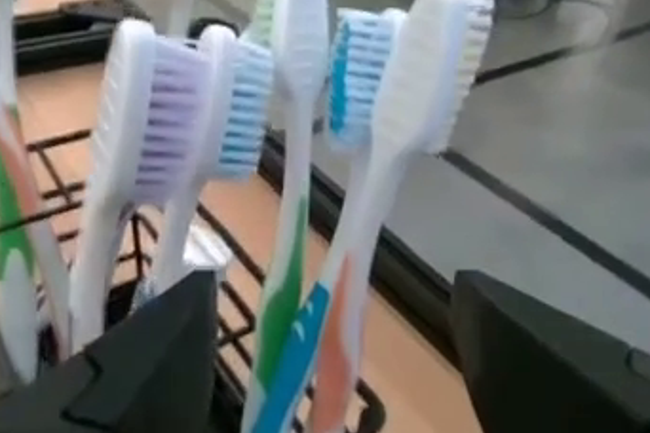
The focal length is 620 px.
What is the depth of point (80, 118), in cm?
42.3
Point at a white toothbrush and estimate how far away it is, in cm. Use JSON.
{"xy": [154, 86], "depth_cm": 9.6}
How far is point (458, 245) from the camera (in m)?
1.616
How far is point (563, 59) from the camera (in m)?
2.651
